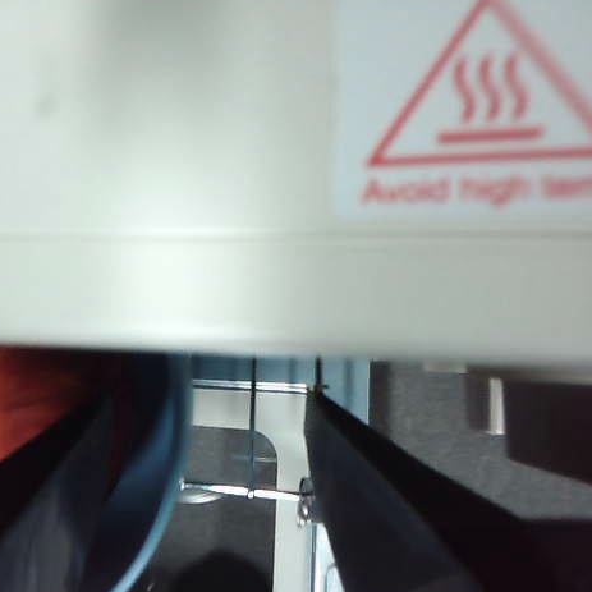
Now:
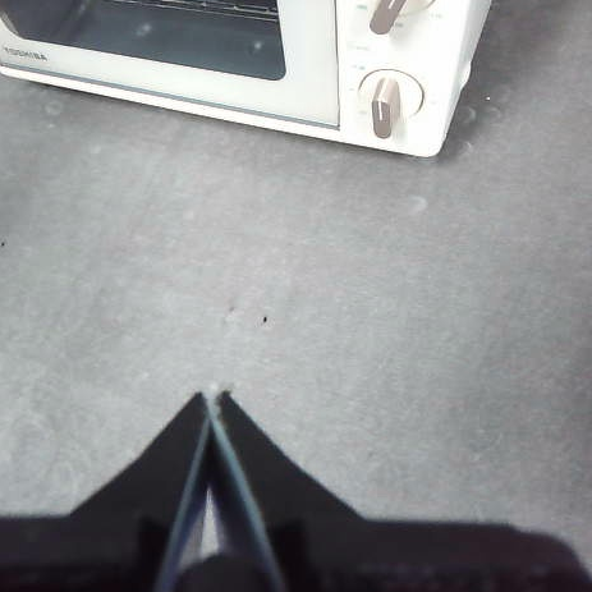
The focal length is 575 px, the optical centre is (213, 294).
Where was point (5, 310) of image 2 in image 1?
out of view
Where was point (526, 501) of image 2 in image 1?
out of view
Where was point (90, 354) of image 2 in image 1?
out of view
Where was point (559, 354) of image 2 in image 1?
out of view
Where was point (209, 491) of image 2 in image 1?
on the gripper
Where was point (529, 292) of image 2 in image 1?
out of view
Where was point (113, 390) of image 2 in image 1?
out of view
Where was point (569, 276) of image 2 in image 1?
out of view
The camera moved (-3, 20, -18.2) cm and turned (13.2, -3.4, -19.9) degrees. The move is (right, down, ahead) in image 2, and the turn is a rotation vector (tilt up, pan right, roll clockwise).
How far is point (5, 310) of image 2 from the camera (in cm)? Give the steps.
Match in image 1: out of view, so can't triangulate
Depth ≈ 42.9 cm
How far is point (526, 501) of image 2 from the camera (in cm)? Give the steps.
Match in image 1: out of view, so can't triangulate
Depth ≈ 30.7 cm
